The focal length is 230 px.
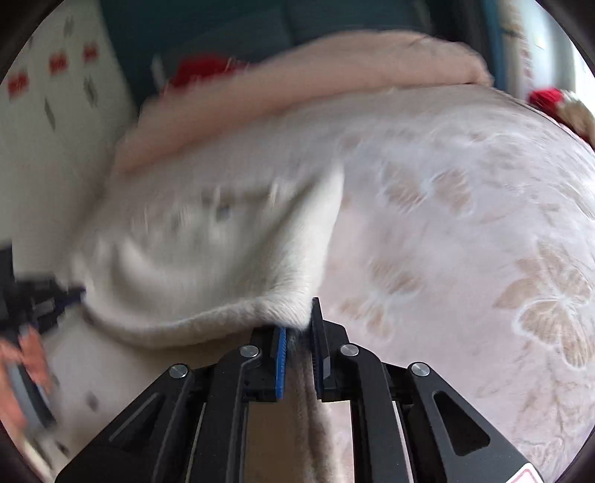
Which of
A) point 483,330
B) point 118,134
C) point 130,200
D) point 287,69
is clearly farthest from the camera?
point 118,134

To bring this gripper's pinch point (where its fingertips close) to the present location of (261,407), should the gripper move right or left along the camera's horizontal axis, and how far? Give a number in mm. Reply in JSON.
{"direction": "left", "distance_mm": 23}

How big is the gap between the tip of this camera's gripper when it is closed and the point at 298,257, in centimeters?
3.3

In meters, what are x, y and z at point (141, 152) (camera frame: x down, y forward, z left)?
(-0.346, 0.632, 0.553)

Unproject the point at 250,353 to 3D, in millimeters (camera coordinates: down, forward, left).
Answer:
(38, 78, 17)

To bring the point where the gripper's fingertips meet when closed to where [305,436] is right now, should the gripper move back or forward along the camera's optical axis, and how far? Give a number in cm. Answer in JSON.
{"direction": "back", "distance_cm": 3.9}

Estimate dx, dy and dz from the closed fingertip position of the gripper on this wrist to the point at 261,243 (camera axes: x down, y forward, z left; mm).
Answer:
(-42, 63, 30)

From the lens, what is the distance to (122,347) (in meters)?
0.162

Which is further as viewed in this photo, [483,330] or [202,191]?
[202,191]

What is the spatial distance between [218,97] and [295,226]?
2.180 ft

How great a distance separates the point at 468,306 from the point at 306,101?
0.710m

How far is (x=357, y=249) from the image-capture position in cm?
17.9

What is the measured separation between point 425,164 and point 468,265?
0.557ft

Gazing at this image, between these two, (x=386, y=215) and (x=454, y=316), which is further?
(x=386, y=215)

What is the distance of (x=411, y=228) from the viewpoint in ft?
0.613

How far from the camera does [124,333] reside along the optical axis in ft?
0.547

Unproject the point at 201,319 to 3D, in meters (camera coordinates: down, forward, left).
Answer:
(0.043, 0.129, 0.059)

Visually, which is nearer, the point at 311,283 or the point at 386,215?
the point at 311,283

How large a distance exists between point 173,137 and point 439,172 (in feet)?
2.454

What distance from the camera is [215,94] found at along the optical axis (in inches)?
22.85

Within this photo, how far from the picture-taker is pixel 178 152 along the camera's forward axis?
2.105 feet

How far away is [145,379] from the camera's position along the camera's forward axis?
0.446ft

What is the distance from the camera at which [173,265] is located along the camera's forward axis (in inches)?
8.90

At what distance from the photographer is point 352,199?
237mm

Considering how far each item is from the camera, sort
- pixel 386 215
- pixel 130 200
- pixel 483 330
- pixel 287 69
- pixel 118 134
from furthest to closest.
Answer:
pixel 118 134 → pixel 287 69 → pixel 130 200 → pixel 386 215 → pixel 483 330

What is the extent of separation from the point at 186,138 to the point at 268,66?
377mm

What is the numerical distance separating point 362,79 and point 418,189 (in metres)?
0.641
